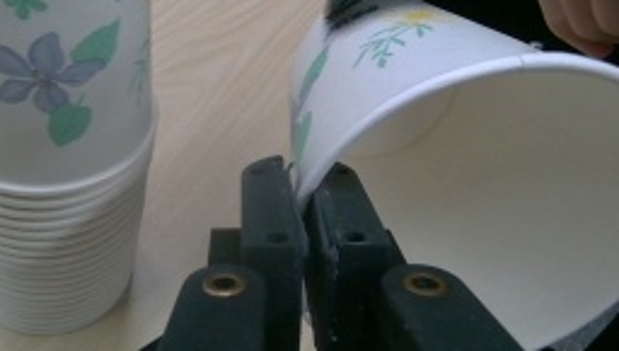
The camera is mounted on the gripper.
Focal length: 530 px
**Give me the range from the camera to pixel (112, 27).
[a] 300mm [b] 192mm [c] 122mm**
[c]

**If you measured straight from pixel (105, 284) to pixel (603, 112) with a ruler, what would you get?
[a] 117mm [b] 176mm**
[b]

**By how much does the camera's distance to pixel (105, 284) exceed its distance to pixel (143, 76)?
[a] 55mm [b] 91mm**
[a]

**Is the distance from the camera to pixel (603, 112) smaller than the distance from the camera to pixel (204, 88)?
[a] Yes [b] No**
[a]

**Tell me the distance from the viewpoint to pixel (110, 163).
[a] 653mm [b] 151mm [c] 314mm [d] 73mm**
[b]

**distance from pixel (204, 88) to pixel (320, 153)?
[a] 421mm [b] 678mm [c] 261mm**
[c]

